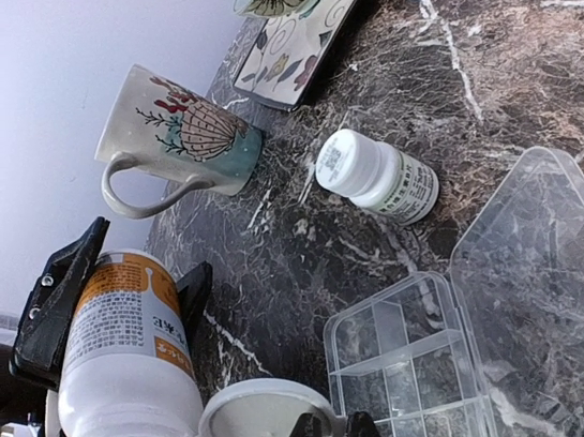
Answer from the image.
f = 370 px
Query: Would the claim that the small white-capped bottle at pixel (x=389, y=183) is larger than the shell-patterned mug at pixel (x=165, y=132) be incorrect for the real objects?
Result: yes
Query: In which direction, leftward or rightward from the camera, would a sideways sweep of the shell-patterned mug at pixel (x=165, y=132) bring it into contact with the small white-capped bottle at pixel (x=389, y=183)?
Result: rightward
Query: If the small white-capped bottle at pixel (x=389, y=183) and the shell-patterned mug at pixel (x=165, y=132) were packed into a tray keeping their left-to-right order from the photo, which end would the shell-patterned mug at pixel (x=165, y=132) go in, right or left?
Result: left
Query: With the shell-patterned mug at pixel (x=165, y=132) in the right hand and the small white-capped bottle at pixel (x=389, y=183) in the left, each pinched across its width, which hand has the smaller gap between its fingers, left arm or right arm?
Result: left arm
